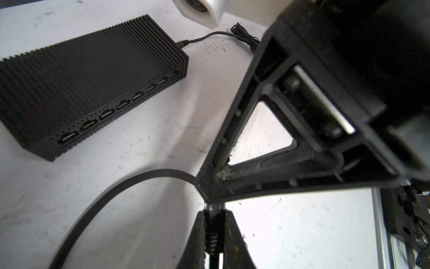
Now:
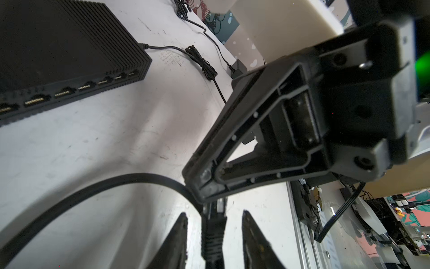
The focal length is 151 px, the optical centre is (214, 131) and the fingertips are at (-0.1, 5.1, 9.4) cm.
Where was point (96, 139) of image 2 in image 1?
[148, 137]
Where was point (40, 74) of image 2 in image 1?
[103, 95]
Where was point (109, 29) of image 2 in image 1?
[151, 39]
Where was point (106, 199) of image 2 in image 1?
[155, 187]
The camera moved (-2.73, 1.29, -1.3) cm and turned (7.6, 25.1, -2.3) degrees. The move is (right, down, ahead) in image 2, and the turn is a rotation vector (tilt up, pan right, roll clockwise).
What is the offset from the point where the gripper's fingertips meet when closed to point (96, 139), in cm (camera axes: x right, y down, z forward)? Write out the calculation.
Match in image 1: (148, 137)
Lens distortion: small
Corrected for the turn = (148, 137) rotated by (-7.6, -25.1, 2.3) degrees = (39, 159)
Parallax in x = 39 - 96 = -57 px
Pixels from centre = 39 - 214 = -175 px
Depth = (focal length × move right - pixels from centre × move ahead) / parallax = (151 × (-2.73) - (-175) × (-1.3)) / (-57) = (-412.23 - 227.5) / (-57) = -639.73 / (-57) = 11.2 cm
Right of the camera = (x - centre x) × depth / focal length = (96 - 214) × 11.2 / 151 = -8.8 cm
Down from the camera = (y - centre y) × depth / focal length = (139 - 131) × 11.2 / 151 = 0.6 cm
Offset = (right, down, depth) - fingertips = (-8.8, 0.6, 11.2) - (-0.1, 5.1, 9.4) = (-8.7, -4.5, 1.8) cm
Between the fingers? no
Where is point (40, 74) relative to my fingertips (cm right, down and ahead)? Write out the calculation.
Match in image 1: (103, 95)
Lens distortion: small
Corrected for the turn = (103, 95) rotated by (-7.6, -25.1, 2.3) degrees = (-51, 91)
Parallax in x = -51 - 40 = -91 px
Pixels from centre = -51 - 214 = -265 px
Depth = (focal length × move right - pixels from centre × move ahead) / parallax = (151 × (-2.73) - (-265) × (-1.3)) / (-91) = (-412.23 - 344.5) / (-91) = -756.73 / (-91) = 8.3 cm
Right of the camera ≈ -9.6 cm
Down from the camera ≈ -2.9 cm
Offset = (right, down, depth) - fingertips = (-9.6, -2.9, 8.3) - (-0.1, 5.1, 9.4) = (-9.5, -8.0, -1.1) cm
Between the fingers? no
